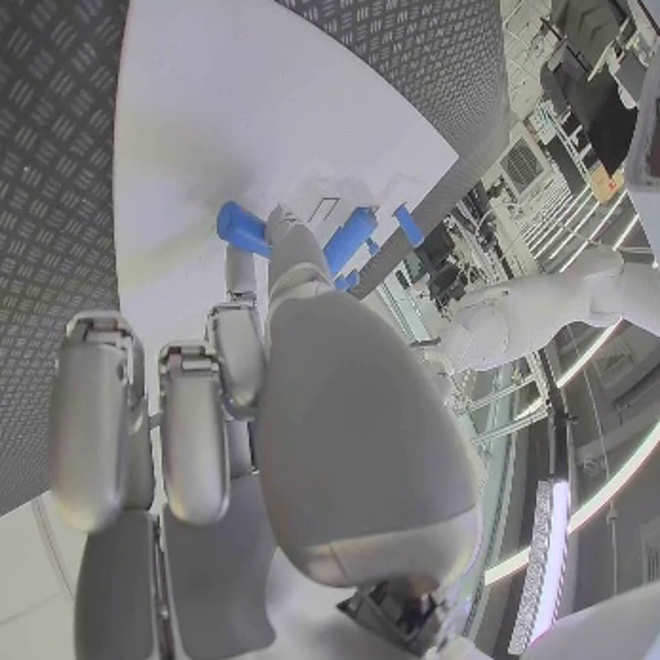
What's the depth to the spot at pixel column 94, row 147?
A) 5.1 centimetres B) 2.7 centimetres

A

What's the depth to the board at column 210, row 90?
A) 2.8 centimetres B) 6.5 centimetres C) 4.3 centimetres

B

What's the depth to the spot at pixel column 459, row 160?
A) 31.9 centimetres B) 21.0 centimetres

A

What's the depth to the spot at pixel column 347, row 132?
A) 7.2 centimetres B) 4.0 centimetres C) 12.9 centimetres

C

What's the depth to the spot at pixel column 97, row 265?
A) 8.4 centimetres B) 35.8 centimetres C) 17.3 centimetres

A

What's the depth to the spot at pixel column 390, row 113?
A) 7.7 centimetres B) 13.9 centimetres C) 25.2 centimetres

B

